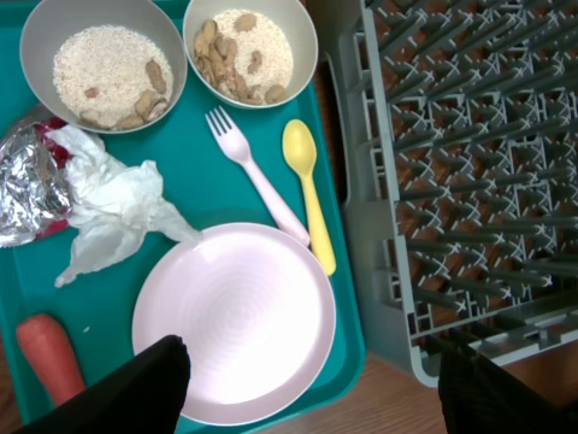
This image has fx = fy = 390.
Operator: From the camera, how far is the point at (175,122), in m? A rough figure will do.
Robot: 0.37 m
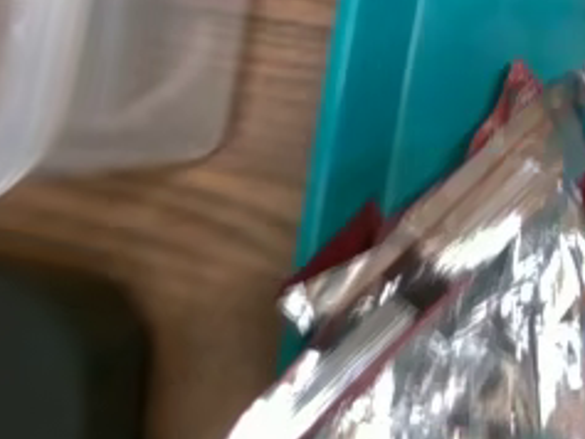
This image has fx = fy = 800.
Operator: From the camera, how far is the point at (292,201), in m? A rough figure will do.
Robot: 0.20 m
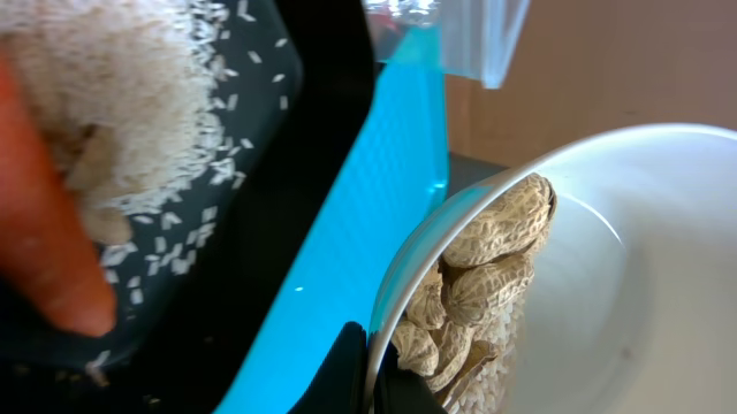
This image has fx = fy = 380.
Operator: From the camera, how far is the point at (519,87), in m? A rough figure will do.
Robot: 0.63 m
